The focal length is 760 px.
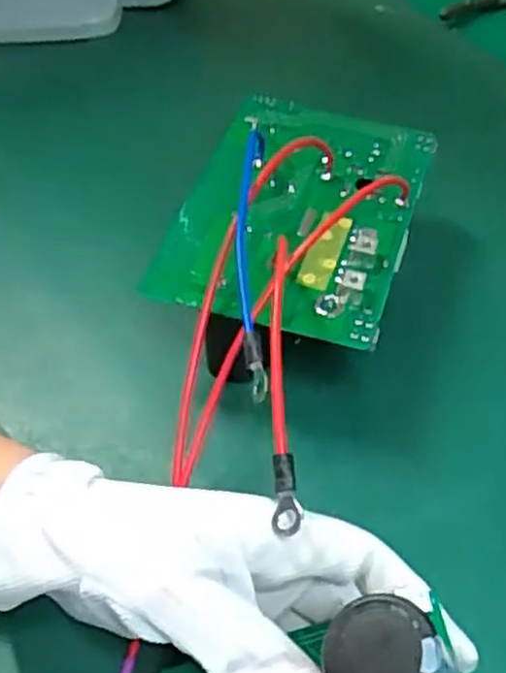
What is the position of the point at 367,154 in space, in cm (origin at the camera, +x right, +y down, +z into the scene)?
(6.2, -9.6, 41.1)

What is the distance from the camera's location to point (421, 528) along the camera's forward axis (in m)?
0.333

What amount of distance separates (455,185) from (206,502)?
0.308m

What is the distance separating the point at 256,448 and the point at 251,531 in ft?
0.373

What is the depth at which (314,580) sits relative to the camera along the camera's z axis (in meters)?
0.274

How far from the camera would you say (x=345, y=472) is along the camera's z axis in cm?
35.0

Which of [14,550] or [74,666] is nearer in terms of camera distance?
[14,550]

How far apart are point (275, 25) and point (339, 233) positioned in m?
0.320

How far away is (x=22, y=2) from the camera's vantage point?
0.582m

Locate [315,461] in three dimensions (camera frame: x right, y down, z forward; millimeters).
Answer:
(30, 59, 355)

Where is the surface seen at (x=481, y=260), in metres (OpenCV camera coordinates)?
(0.134, -0.044, 0.438)

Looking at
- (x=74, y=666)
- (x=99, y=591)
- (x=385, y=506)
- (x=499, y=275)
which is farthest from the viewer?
(x=499, y=275)

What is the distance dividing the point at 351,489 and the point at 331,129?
0.651 feet

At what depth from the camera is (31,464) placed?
0.285m

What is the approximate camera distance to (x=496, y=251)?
0.440m

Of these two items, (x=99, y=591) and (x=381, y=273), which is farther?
(x=381, y=273)

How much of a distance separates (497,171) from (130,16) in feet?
0.978

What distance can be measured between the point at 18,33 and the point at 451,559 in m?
0.473

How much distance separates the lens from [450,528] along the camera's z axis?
13.07 inches

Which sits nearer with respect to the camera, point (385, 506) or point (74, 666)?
point (74, 666)

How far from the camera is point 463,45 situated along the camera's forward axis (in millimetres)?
597

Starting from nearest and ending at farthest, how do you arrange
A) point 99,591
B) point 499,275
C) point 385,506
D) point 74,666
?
point 99,591
point 74,666
point 385,506
point 499,275

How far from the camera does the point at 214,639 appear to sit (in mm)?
238
